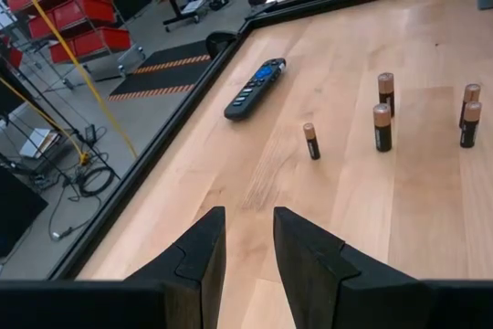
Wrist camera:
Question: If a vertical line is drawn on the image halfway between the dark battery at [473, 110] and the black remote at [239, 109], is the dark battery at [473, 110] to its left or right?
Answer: right

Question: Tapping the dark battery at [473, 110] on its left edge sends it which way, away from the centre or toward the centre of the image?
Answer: away from the centre

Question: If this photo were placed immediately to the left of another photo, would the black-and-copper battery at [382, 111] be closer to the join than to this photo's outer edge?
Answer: yes

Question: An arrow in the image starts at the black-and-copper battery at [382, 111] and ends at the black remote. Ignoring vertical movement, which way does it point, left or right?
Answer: left

